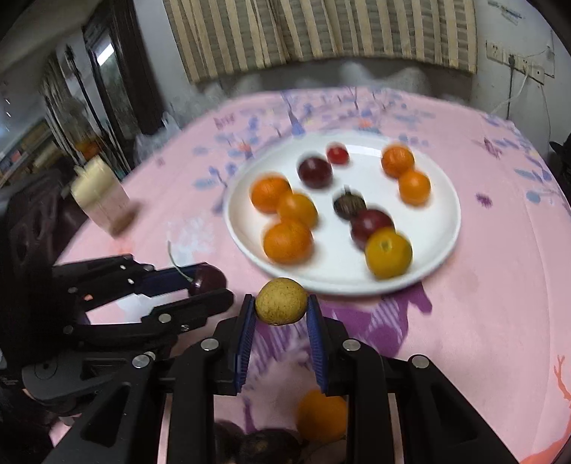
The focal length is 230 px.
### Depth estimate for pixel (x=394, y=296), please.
17.1 centimetres

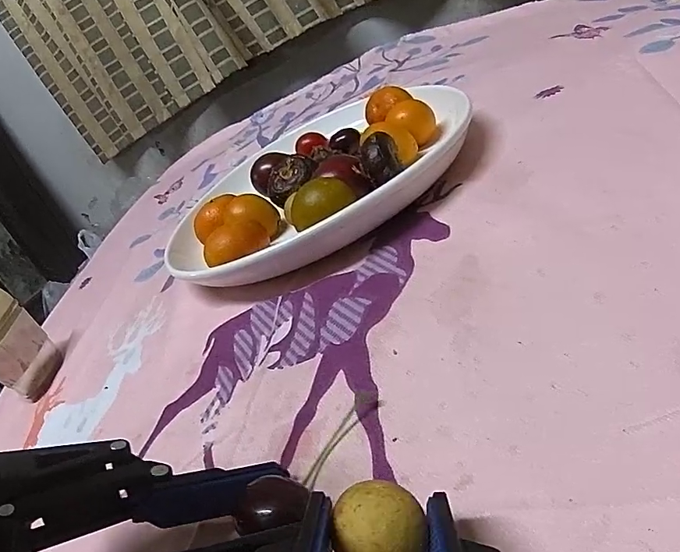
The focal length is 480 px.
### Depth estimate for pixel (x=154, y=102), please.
125.0 centimetres

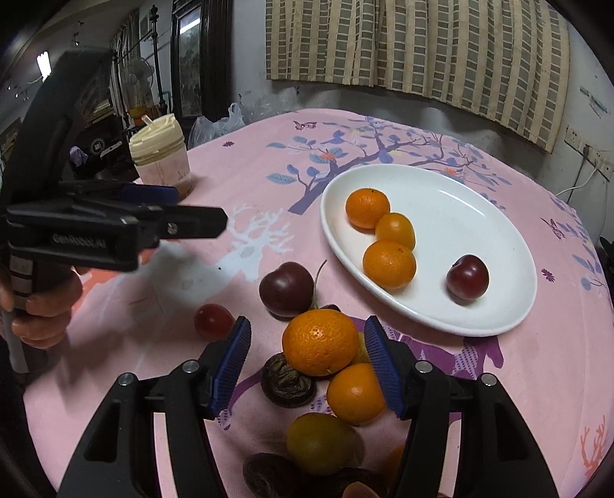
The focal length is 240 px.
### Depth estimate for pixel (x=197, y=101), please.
119.6 centimetres

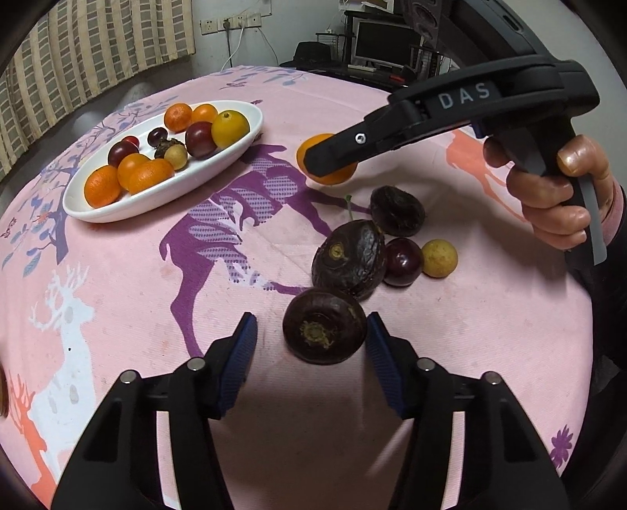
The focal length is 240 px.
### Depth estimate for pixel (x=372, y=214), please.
16.3 centimetres

